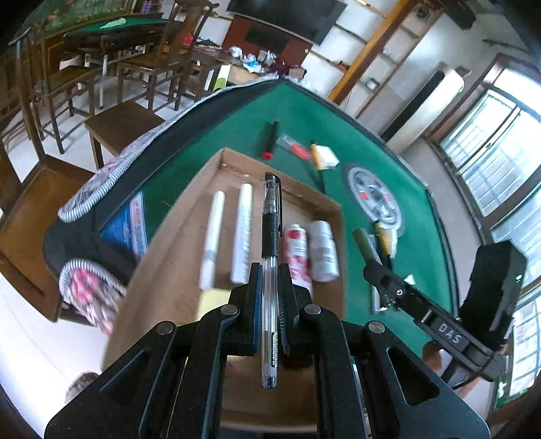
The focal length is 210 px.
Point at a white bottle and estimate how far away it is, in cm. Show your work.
Location: (322, 250)
Edge pixels: (308, 252), (336, 250)
Size in the image = √((336 - 308)² + (252 - 250)²) = 28 px
True size ≈ 3.6 cm
Distance = focal length × true size / size in the image = 210 × 3.6 / 28 = 27.0 cm
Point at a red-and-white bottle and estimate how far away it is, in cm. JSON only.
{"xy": [296, 246], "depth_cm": 25.3}
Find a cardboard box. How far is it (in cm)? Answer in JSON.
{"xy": [189, 216], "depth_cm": 23.3}
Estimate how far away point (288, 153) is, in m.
0.401
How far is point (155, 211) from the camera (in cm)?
22.5
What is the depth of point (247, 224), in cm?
24.7
